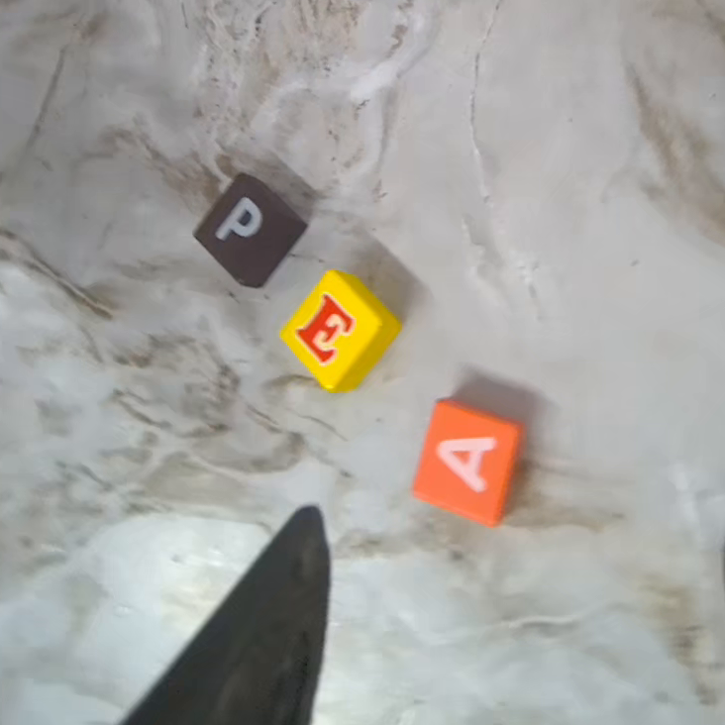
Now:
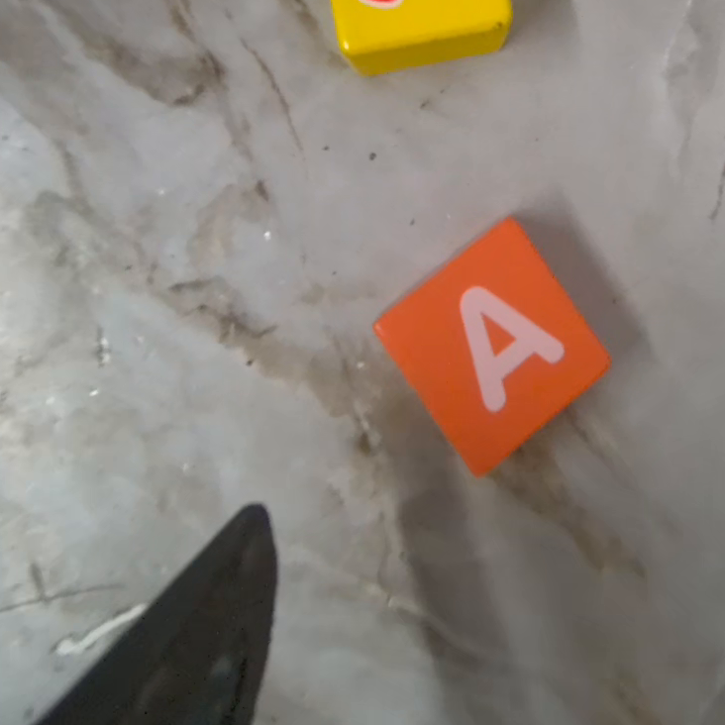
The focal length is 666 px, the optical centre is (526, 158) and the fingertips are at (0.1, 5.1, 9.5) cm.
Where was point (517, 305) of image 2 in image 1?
[461, 436]
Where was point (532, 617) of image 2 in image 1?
[583, 581]
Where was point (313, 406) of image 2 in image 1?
[424, 555]
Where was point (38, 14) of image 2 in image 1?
[219, 473]
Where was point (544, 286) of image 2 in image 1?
[467, 418]
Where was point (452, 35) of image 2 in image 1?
[367, 346]
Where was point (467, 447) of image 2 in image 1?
[482, 517]
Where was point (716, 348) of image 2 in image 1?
[584, 378]
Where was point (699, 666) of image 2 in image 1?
[683, 542]
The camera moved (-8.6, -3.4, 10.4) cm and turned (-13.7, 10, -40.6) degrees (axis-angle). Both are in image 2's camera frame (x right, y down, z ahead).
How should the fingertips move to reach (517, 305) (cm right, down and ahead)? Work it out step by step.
Same point in image 1: (461, 436)
Lens distortion: small
Without the rotation = (461, 436) rotated by (13.7, -10, 40.6) degrees = (243, 138)
Disparity in x = 243 - 517 = -274 px
Pixels from centre = 243 - 526 = -283 px
Depth = (focal length × move right - pixels from centre × move ahead) / disparity = (666 × (-8.6) - (-283) × 10.4) / (-274) = (-5727.6 - (-2943.2)) / (-274) = -2784.4 / (-274) = 10.2 cm
Right of the camera ≈ -0.1 cm
Down from the camera ≈ 2.1 cm
From the fingertips = (right, down, depth) - fingertips = (-0.1, 2.1, 10.2) - (0.1, 5.1, 9.5) = (-0.2, -3.0, 0.7) cm
Between the fingers? no
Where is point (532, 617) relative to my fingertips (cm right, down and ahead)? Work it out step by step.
Same point in image 1: (583, 581)
Lens distortion: small
Without the rotation = (583, 581) rotated by (13.7, -10, 40.6) degrees = (259, 309)
Disparity in y = 309 - 617 = -308 px
Pixels from centre = 309 - 158 = 151 px
Depth = (focal length × move down - pixels from centre × move ahead) / disparity = (666 × (-3.4) - 151 × 10.4) / (-308) = (-2264.4 - 1570.4) / (-308) = -3834.8 / (-308) = 12.5 cm
Right of the camera ≈ 0.1 cm
Down from the camera ≈ 8.1 cm
From the fingertips = (right, down, depth) - fingertips = (0.1, 8.1, 12.5) - (0.1, 5.1, 9.5) = (0.0, 3.0, 3.0) cm
Between the fingers? no
